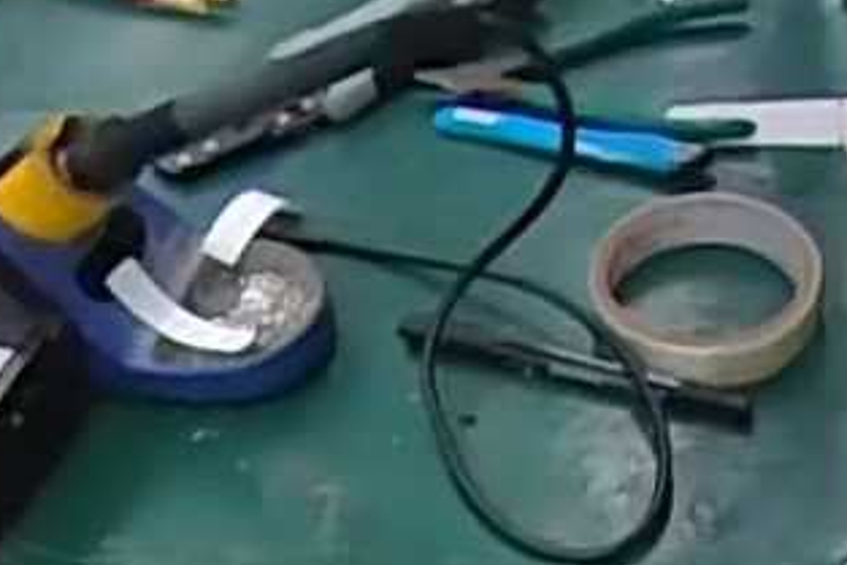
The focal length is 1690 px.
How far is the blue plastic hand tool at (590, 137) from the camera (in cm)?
72.7
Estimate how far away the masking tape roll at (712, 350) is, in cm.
64.5
